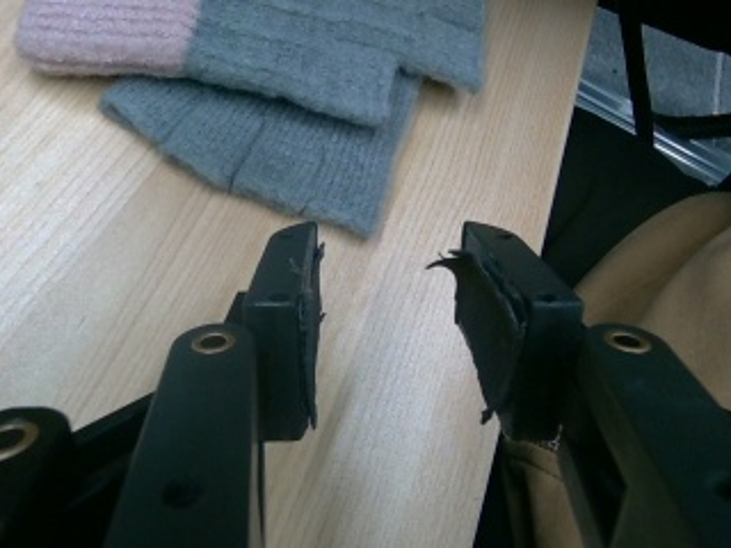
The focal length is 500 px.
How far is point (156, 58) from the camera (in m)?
0.155
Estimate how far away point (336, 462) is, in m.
0.137
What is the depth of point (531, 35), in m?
0.217
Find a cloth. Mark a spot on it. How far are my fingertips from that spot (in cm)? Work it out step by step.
Where the fingertips would meet: pixel (378, 252), depth ~ 10.8 cm
Cloth: pixel (314, 51), depth ~ 17.2 cm
Forward = object depth - fingertip depth = 17.2 - 10.8 = 6.4 cm
Right of the fingertips ~ -2.0 cm
Down from the fingertips ~ -7.3 cm
Distance = sqrt(forward**2 + right**2 + down**2) = sqrt(6.4**2 + (-2.0)**2 + (-7.3)**2) = 9.9 cm
